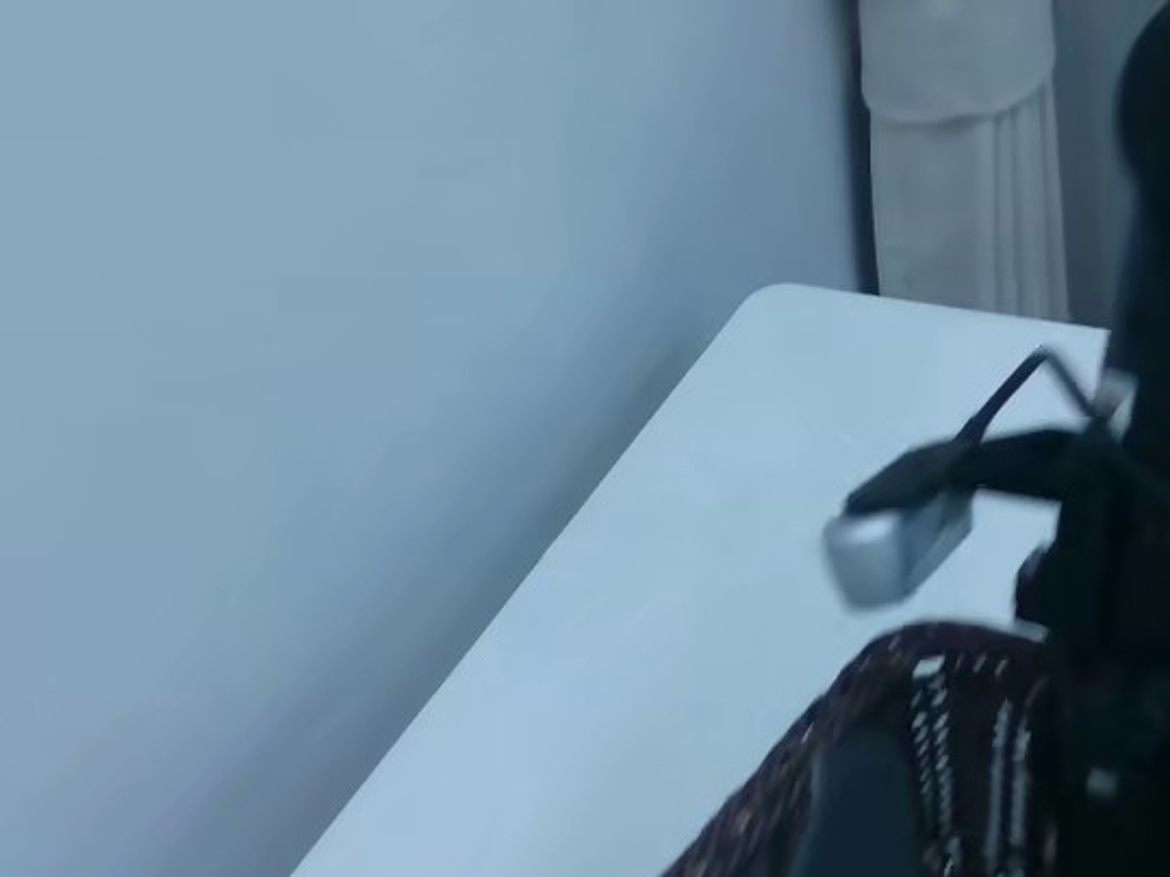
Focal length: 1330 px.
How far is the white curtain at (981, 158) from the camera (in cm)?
135.1
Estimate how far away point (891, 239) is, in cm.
139.7
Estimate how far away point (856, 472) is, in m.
0.84
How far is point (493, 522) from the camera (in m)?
0.93
